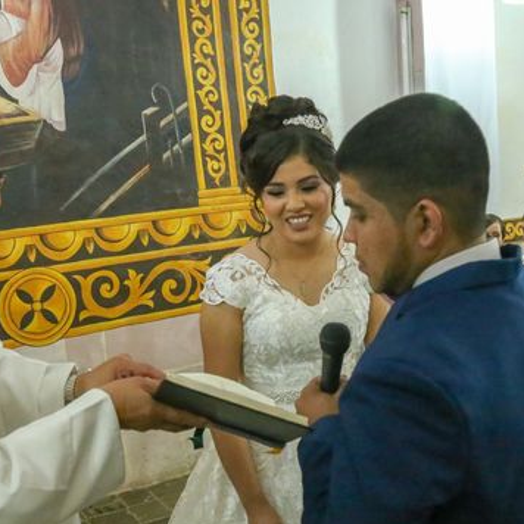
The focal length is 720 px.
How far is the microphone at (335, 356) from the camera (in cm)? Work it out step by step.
Opposite edges: (335, 321), (335, 393)
Real size parallel to the image plane ≈ 13.1 cm
Size in pixels = 393 − 321 = 72 px
Distance = focal length × real size ÷ size in pixels = 720 × 13.1 ÷ 72 = 131.0 cm
